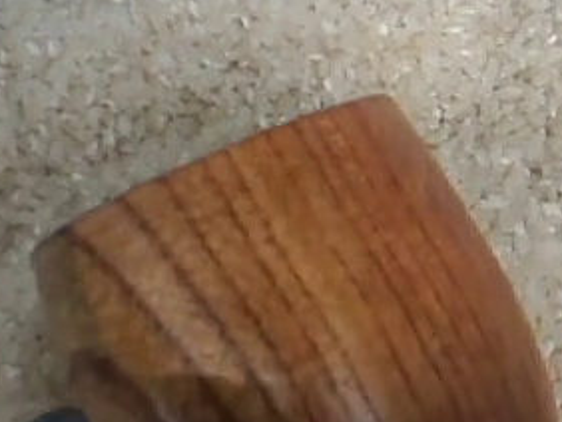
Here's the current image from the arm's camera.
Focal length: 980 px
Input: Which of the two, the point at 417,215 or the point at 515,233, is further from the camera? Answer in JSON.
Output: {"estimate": "point at 515,233"}
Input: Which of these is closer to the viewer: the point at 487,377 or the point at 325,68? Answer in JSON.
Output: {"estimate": "point at 487,377"}
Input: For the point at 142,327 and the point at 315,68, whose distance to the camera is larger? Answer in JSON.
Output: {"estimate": "point at 315,68"}
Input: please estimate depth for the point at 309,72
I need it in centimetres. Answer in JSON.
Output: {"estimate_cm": 22.9}
